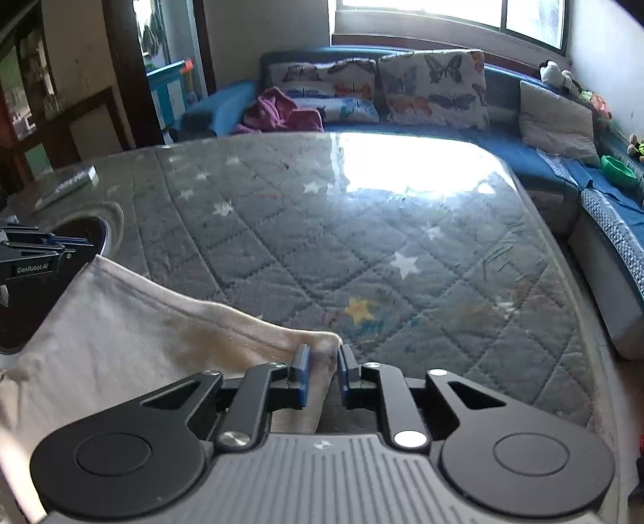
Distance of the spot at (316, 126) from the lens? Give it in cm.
Close to 121.5 cm.
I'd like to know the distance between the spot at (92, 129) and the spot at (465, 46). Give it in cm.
Best guess: 317.4 cm.
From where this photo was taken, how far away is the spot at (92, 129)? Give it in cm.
It's 179.0 cm away.
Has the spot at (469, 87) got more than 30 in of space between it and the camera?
Yes.
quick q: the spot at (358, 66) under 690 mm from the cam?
No.
